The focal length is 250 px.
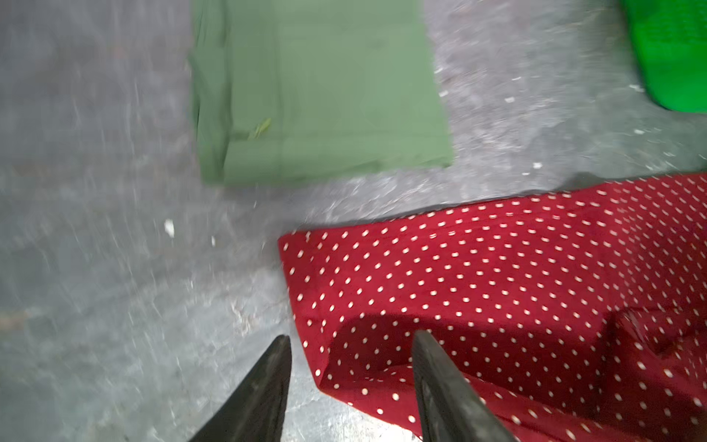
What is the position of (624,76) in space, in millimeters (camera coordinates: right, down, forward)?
(307, -141, 278)

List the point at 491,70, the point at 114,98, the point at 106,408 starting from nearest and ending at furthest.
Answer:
the point at 106,408 → the point at 114,98 → the point at 491,70

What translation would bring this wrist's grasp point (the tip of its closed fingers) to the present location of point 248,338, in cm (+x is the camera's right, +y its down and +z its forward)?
(-7.8, 3.7, 8.7)

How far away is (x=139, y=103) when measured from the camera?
0.671ft

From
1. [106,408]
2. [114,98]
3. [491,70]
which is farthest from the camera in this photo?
[491,70]

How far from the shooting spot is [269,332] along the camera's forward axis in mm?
184

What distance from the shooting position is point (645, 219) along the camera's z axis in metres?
0.233

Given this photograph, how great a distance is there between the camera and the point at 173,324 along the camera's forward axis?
178 millimetres

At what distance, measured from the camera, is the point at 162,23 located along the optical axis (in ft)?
0.723

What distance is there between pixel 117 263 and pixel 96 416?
0.302ft

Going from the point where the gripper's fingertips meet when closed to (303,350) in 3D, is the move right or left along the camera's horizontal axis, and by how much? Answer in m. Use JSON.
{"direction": "left", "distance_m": 0.037}

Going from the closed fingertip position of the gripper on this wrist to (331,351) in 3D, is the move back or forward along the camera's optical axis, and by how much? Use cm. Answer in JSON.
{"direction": "forward", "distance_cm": 8.8}

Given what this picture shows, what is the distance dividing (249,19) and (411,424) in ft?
0.963

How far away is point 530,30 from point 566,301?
26.7 centimetres

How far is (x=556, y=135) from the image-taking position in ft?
0.825

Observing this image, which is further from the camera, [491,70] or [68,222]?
[491,70]

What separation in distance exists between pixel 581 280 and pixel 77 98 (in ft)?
1.440

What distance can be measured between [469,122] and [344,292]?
19.1 centimetres

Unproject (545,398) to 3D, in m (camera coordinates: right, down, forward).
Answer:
(0.146, 0.134, 0.187)

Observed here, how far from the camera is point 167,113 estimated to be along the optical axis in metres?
0.206

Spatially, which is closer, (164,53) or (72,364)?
(72,364)

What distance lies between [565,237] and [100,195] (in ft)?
1.258

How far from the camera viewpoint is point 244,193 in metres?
0.202

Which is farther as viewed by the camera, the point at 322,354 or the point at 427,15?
the point at 427,15

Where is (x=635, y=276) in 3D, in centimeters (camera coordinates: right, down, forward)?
(25.0, 5.5, 21.9)

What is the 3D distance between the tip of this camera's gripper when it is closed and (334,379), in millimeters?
101

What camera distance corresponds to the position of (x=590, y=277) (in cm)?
21.0
